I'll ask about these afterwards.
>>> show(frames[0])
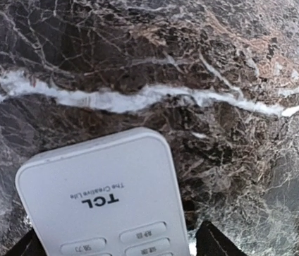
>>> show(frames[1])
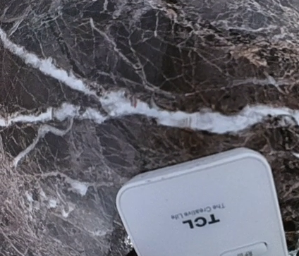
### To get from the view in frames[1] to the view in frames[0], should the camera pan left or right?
Right

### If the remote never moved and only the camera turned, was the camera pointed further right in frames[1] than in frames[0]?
No

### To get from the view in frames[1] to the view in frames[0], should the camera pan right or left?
Right

